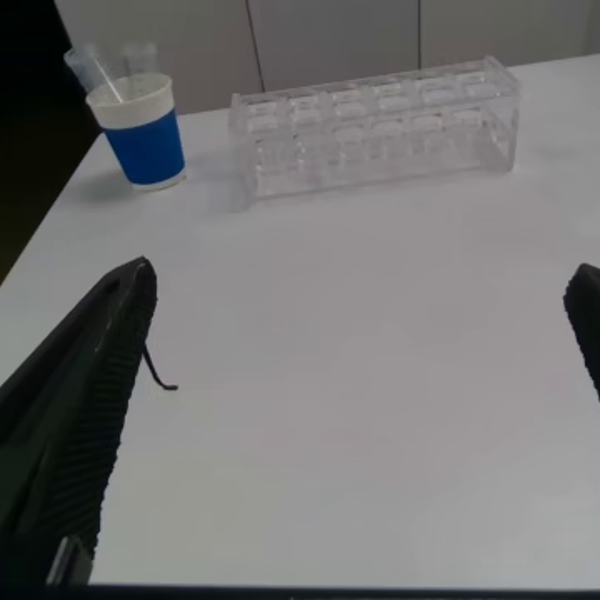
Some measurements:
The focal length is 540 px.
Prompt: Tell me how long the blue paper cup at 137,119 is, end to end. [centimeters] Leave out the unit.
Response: 10.1

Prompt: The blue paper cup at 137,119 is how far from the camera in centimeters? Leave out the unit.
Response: 47.6

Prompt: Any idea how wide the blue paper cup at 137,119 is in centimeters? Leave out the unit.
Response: 6.3

